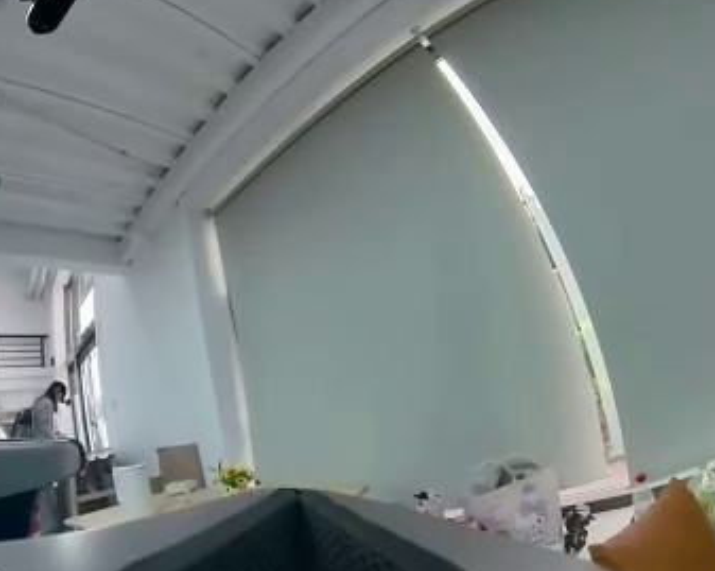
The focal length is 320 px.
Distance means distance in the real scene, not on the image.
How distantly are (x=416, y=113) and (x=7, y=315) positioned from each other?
906.4 cm

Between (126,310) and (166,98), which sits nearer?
(166,98)

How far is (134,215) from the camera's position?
7.717 feet

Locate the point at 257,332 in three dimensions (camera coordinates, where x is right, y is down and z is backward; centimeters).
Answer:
(-58.5, 26.9, -182.0)

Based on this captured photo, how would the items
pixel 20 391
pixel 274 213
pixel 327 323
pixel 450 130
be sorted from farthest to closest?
pixel 20 391 > pixel 274 213 > pixel 327 323 > pixel 450 130

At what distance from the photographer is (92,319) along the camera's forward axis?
13.258 ft

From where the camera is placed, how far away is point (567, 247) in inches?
41.44

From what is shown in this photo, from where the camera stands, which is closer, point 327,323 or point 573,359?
point 573,359

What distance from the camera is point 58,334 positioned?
519.8cm

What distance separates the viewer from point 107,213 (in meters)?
2.189

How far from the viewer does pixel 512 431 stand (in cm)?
109.0

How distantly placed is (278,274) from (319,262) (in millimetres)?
284

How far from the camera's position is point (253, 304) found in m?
1.863

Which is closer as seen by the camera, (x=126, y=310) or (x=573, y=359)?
(x=573, y=359)

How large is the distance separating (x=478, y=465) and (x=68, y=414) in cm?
746.5

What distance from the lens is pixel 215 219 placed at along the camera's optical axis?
7.177 feet

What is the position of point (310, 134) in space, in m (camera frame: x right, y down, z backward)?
(-0.244, -0.865, -1.783)

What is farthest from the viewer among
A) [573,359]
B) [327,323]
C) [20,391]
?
[20,391]

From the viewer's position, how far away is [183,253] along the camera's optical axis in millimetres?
2008

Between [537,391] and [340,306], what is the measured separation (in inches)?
36.00

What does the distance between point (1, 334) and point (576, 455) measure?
949.7 cm

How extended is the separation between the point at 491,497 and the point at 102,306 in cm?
402.2

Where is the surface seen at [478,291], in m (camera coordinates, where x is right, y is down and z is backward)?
(0.465, 0.017, -1.238)
